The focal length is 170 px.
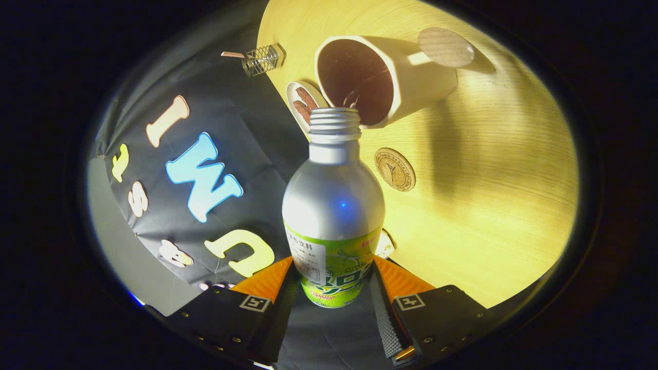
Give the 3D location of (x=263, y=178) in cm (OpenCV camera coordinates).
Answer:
(-27.8, -6.1, 62.3)

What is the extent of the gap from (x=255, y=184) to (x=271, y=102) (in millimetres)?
396

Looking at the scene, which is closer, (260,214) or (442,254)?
(442,254)

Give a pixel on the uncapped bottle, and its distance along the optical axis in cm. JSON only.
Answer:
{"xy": [333, 216], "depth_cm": 7.8}

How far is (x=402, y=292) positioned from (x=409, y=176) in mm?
231

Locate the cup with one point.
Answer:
(383, 77)

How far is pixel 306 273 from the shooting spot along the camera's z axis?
0.106 meters

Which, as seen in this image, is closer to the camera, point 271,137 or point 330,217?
point 330,217

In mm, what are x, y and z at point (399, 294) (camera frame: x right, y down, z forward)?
(40, 71, 78)

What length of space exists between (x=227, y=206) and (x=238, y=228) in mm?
120

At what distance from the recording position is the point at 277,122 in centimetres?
58.9

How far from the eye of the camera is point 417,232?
35.4cm

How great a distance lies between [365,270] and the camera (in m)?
0.111

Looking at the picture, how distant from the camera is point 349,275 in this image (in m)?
0.101

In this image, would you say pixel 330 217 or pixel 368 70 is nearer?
pixel 330 217

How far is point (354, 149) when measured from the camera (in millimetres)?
84

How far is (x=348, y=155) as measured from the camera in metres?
0.082

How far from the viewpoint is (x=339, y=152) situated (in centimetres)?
8.0

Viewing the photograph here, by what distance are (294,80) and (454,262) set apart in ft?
2.110
